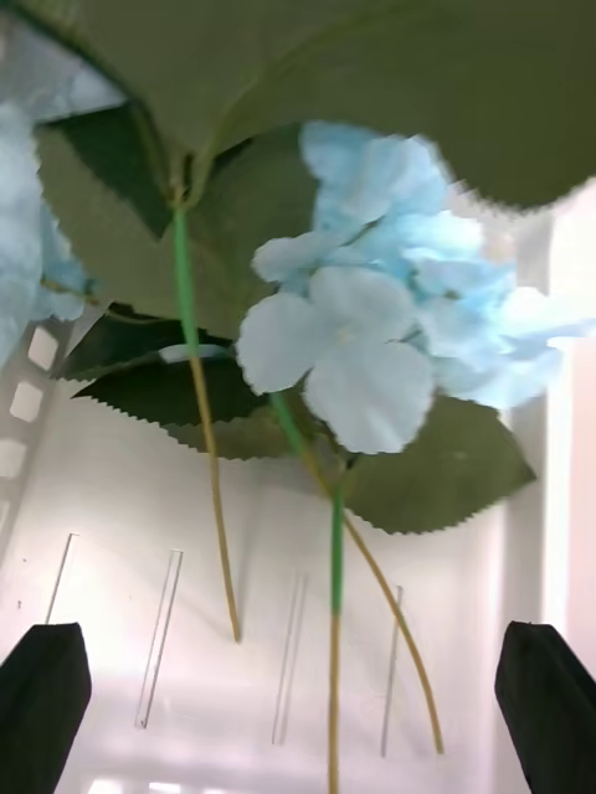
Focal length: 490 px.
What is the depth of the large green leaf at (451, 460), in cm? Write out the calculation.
True size ≈ 8.9 cm
Opposite edges: (363, 517), (504, 427)
Apparent size = √((504 - 363)² + (517 - 427)²) = 167 px
Depth = focal length · true size / apparent size = 490 · 8.9 / 167 = 26.1 cm
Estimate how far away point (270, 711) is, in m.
0.213
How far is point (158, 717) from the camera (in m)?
0.205
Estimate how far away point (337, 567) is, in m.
0.233
